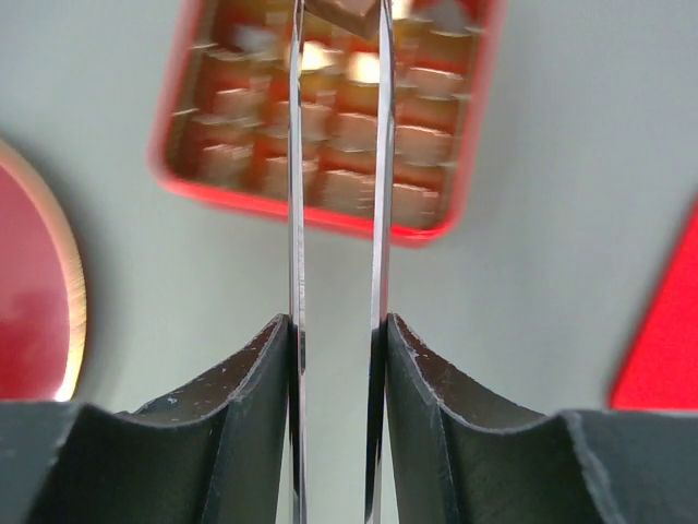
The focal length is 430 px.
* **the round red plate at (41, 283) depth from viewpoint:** 30 cm
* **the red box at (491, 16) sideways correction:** right: 9 cm
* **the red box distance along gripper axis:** 19 cm
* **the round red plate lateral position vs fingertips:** left: 22 cm
